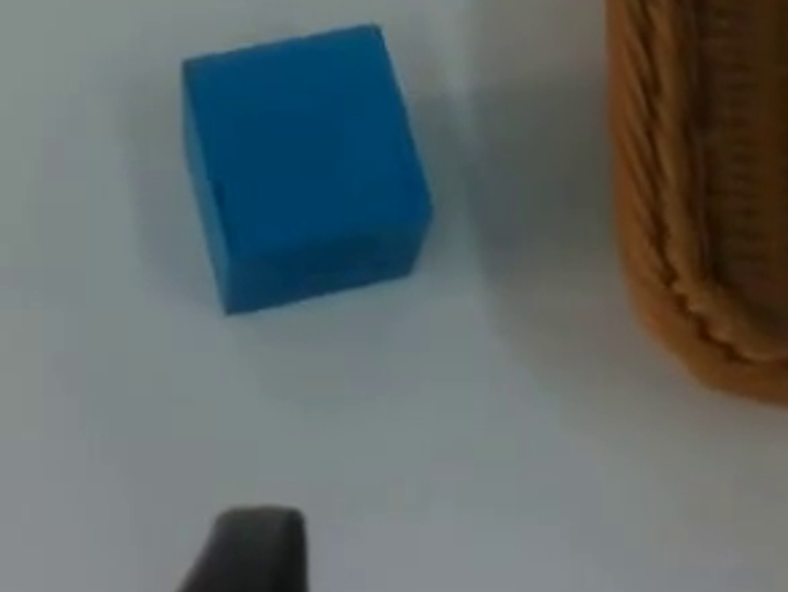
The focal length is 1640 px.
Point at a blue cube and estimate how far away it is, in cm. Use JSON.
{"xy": [299, 168], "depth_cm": 37.6}
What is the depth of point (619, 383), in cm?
41.2
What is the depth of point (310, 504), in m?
0.394
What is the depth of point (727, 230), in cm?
41.9
